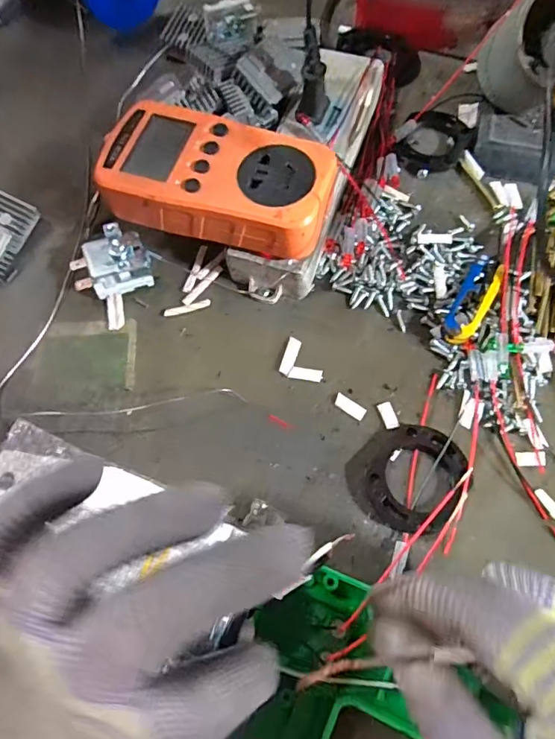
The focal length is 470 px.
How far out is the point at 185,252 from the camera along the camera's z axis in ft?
1.023

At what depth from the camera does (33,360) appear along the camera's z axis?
29.0cm

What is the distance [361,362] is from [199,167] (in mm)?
145

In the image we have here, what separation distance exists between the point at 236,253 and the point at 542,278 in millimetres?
193

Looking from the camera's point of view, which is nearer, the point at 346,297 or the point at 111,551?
the point at 111,551

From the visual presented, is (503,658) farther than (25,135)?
No

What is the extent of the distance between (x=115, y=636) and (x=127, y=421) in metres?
0.157

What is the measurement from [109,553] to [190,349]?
0.568 ft

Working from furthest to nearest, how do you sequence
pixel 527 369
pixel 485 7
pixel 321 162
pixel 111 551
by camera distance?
pixel 485 7 > pixel 527 369 > pixel 321 162 > pixel 111 551

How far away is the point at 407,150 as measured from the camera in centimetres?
33.9

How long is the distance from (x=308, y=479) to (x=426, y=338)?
113 millimetres

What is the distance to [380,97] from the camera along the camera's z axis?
0.348 m

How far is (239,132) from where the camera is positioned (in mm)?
265

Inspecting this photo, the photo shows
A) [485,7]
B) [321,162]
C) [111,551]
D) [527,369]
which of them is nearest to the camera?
[111,551]

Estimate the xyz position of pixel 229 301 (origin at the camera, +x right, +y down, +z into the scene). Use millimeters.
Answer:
(-31, -44, 303)

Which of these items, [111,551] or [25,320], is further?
[25,320]

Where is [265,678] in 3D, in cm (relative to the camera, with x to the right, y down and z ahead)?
(-0.4, 10.9, 16.7)

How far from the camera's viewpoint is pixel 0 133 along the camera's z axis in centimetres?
35.6

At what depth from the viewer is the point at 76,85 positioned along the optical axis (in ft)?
1.249

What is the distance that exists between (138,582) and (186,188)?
0.199 metres

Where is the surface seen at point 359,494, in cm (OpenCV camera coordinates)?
(4.5, 6.9, 26.0)

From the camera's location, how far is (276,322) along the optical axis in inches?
11.63

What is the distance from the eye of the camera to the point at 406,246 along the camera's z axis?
1.023 ft
